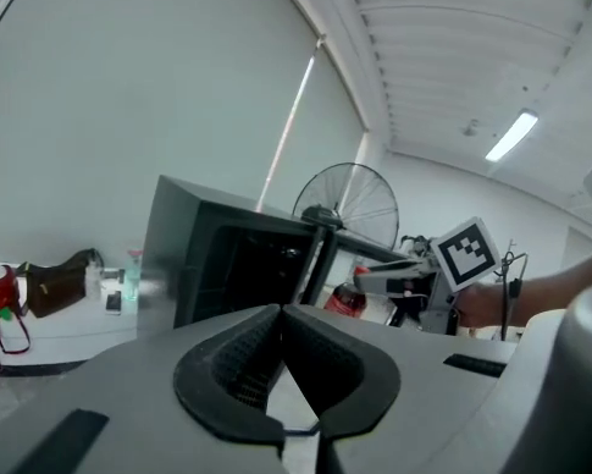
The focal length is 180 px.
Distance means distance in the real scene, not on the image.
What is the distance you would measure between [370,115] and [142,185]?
2.744 metres

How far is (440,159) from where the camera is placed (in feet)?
9.075

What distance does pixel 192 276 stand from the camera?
0.909 ft

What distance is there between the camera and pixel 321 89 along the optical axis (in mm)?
1391

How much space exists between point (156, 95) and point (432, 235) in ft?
13.020

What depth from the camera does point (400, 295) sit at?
24.9cm

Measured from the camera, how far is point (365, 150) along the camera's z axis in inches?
101.49

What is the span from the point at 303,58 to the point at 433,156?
3.014m

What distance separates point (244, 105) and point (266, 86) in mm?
237

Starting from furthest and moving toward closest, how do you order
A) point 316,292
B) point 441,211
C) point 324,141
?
1. point 441,211
2. point 324,141
3. point 316,292

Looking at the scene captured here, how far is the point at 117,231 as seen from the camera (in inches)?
26.47

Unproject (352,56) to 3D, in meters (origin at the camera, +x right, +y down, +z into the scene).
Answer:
(0.601, -1.722, 1.289)

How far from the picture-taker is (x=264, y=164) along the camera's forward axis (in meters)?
1.265

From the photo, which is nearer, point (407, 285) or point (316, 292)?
point (407, 285)

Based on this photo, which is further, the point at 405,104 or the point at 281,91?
the point at 405,104

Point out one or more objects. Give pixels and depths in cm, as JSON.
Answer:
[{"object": "bottle", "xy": [346, 297], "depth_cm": 29.7}]

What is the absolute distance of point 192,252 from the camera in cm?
26.5

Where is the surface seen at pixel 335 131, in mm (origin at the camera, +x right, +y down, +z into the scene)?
(455, -1161, 1845)
